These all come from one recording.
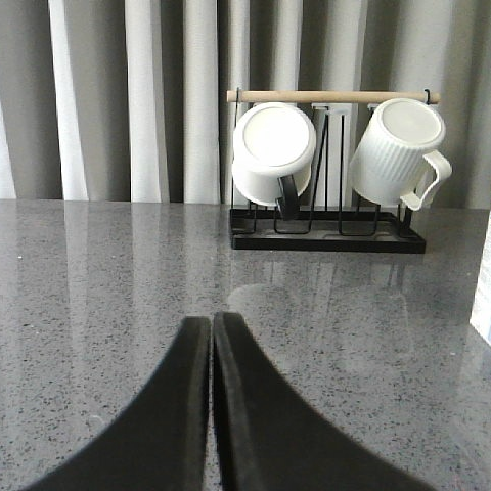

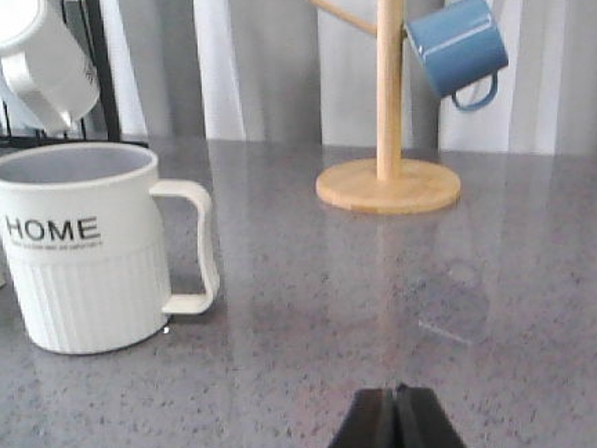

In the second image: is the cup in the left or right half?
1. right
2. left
2
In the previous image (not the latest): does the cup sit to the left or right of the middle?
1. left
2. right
2
